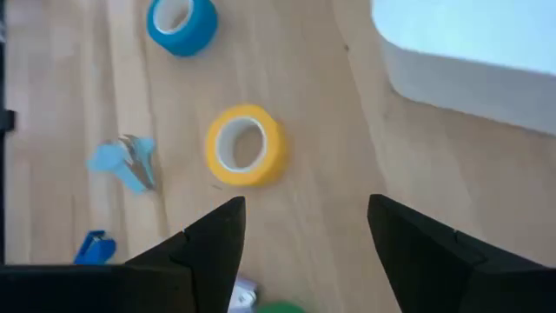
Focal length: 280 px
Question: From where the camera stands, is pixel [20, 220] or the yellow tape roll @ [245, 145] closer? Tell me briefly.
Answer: The yellow tape roll @ [245, 145] sits closer.

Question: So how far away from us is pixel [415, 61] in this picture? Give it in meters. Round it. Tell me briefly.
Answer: The camera is 0.13 meters from pixel [415, 61].

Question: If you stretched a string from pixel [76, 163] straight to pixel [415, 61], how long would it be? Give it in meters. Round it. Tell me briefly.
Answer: About 0.34 meters apart.

